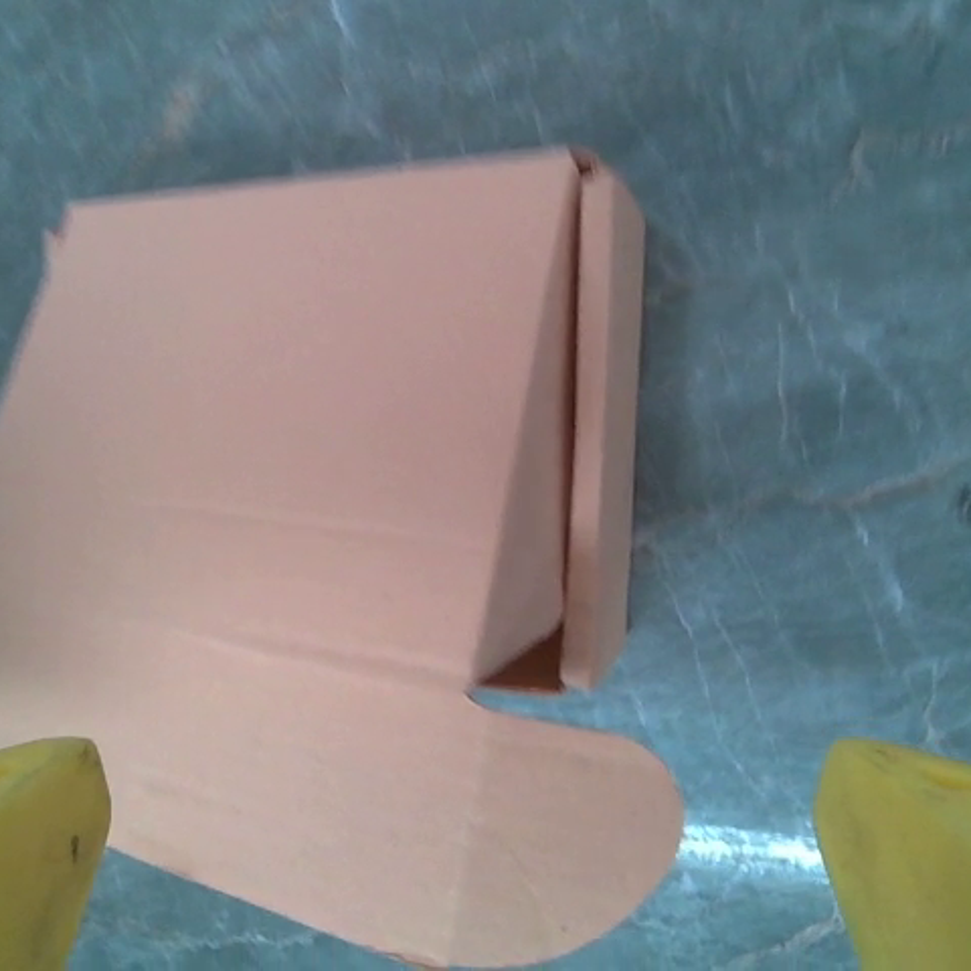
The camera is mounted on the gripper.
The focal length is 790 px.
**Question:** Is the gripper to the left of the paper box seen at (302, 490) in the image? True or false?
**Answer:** False.

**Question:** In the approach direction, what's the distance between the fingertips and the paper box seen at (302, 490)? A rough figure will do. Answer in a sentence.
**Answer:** The along-axis distance from the fingertips to the paper box seen at (302, 490) works out to 7 cm.

